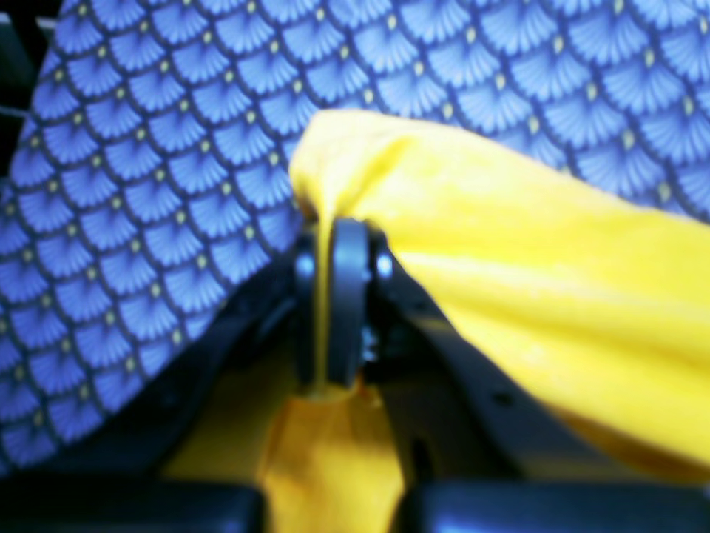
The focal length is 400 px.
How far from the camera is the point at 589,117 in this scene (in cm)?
18.6

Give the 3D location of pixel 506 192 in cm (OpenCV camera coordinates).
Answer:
(5.8, -2.8, 15.9)

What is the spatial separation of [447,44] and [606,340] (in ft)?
0.490

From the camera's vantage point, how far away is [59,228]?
0.210 metres

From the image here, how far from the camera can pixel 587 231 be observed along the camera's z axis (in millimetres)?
158

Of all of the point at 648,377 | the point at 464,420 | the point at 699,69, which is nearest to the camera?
the point at 464,420

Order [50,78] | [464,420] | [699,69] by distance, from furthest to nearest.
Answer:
[50,78]
[699,69]
[464,420]

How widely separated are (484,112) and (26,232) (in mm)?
250

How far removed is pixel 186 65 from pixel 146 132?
42 mm

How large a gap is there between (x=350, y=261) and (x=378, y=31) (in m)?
0.156

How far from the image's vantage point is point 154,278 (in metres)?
0.200

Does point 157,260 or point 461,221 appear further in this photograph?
point 157,260

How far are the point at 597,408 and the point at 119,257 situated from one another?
0.736 ft

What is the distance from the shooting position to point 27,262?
8.23 inches

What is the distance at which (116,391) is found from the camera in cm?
19.3

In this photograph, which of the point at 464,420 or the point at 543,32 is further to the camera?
the point at 543,32

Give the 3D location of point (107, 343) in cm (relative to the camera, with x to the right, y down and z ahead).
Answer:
(-12.7, 4.0, 19.8)

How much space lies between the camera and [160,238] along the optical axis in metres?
0.202

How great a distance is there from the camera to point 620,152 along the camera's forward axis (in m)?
0.182

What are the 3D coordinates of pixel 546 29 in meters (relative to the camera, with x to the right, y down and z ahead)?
(0.089, -0.110, 0.193)

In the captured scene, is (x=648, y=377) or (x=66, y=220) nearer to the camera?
(x=648, y=377)

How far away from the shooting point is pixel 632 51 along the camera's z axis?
187mm
